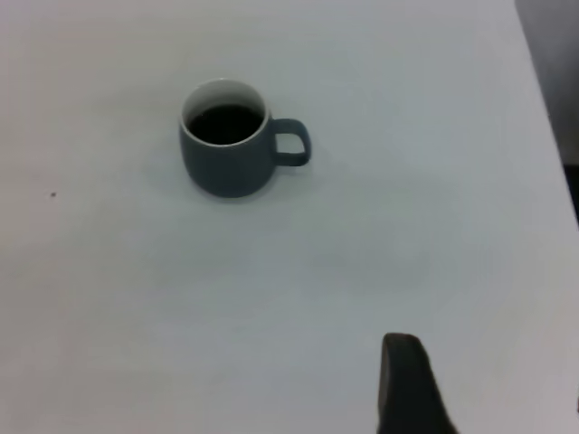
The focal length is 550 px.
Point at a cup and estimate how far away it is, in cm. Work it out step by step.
Position in the image: (223, 112)
Edge pixels: (209, 82), (265, 184)
Apparent size = √((265 − 209)² + (184 − 82)²) = 116 px
Actual size ≈ 10.4 cm
Distance = focal length × actual size ÷ apparent size = 550 × 10.4 ÷ 116 = 49.3 cm
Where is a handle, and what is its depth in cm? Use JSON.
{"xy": [282, 126], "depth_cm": 52.3}
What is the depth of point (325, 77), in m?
0.571
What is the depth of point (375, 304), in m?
0.456
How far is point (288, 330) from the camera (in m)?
0.442
